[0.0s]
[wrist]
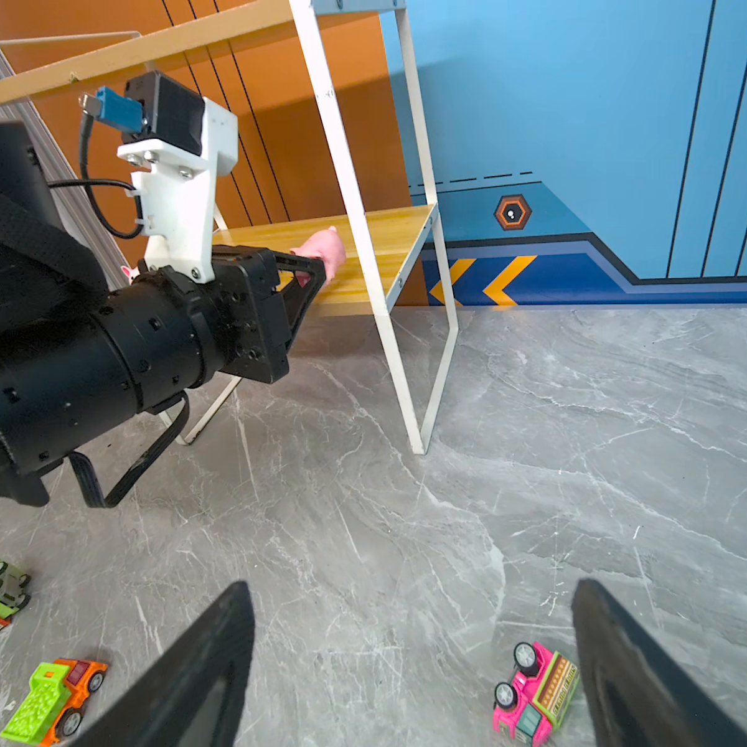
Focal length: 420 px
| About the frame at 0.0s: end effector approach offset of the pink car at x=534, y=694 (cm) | 6.6 |
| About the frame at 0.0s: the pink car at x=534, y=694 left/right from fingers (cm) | right by 6.9 |
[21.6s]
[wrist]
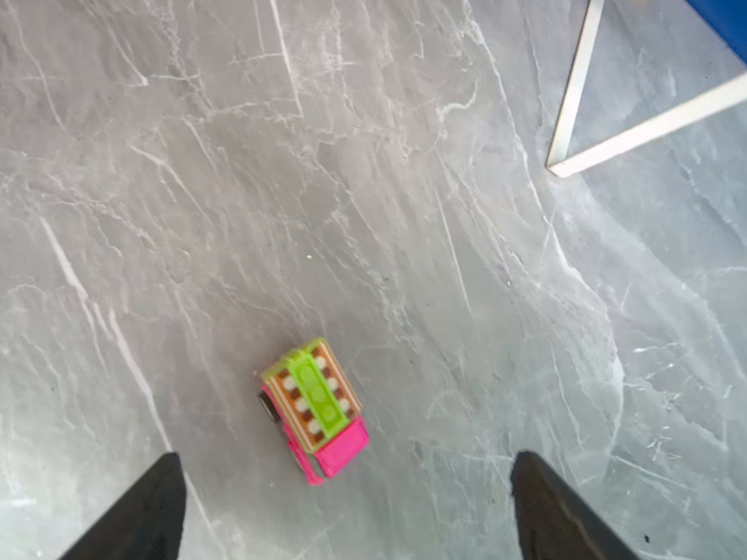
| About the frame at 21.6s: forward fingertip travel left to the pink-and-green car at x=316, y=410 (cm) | 4.3 |
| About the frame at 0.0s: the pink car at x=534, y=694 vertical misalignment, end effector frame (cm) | down by 17.0 |
